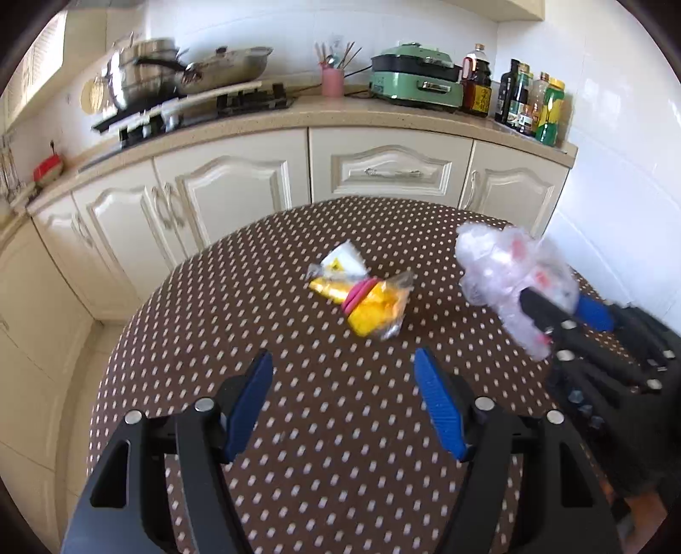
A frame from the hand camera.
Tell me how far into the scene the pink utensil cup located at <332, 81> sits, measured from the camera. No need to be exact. 72 cm
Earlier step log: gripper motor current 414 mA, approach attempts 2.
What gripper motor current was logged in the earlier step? The logged gripper motor current was 414 mA.
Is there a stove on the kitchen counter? Yes, there is.
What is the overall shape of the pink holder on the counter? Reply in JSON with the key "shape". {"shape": "cylindrical"}
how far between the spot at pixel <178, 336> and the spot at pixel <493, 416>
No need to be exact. 22 cm
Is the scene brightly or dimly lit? Brightly lit.
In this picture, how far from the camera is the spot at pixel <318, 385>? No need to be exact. 16 cm
